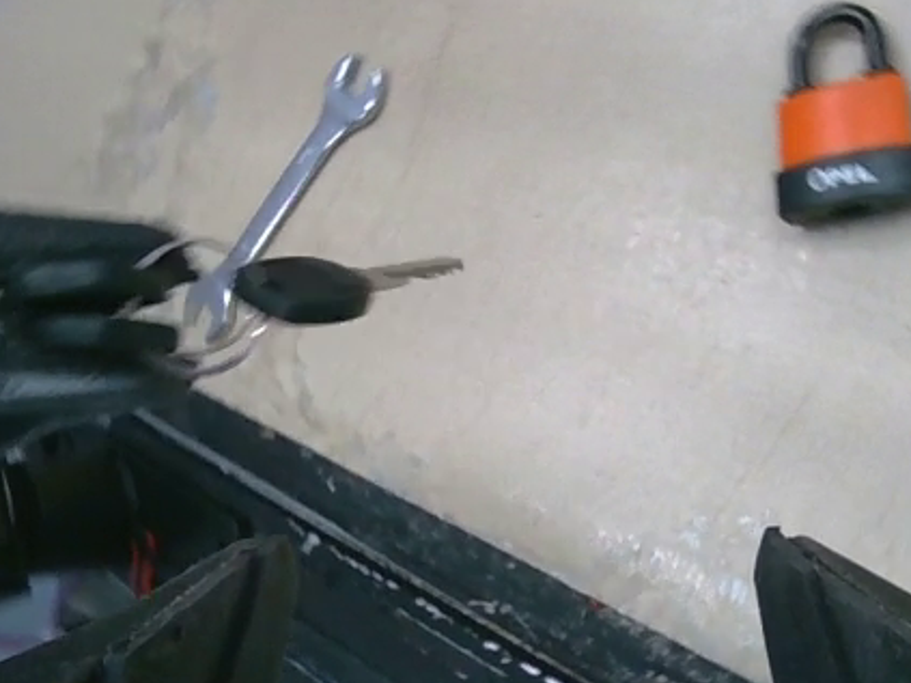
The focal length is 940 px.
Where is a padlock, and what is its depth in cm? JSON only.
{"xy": [847, 177], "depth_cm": 29.9}
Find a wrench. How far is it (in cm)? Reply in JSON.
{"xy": [352, 104], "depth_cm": 43.9}
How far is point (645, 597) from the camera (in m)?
0.362
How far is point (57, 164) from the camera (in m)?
0.575
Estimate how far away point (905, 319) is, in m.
0.313
